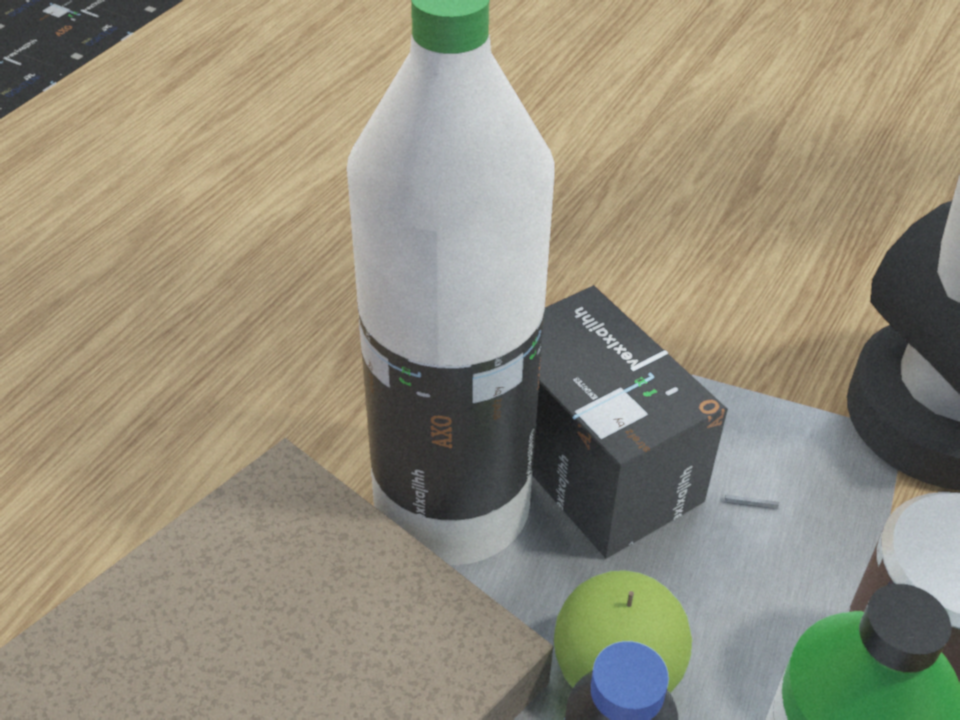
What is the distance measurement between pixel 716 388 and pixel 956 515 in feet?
0.72

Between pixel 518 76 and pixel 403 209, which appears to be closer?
pixel 403 209

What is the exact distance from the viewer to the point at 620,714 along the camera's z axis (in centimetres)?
47.2

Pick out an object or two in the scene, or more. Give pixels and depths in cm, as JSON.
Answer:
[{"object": "bottle", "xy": [451, 287], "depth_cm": 49.8}]

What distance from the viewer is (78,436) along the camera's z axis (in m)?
0.70

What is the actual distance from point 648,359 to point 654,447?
0.06 metres

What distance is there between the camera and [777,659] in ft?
1.99

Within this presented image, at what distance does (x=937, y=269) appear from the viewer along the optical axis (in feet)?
2.09

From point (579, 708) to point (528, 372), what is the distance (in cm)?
15.6

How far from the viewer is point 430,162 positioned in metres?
0.47

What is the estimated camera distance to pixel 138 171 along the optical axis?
0.88m

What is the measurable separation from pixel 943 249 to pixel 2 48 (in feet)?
8.12

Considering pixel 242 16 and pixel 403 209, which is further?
pixel 242 16

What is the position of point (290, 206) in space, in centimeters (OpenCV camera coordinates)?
(-13.6, -11.0, 85.6)

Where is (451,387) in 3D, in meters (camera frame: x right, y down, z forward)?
(-0.013, 0.013, 0.542)

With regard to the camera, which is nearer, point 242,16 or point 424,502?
point 424,502

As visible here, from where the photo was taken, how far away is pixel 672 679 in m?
0.56

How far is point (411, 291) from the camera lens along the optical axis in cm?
50.4
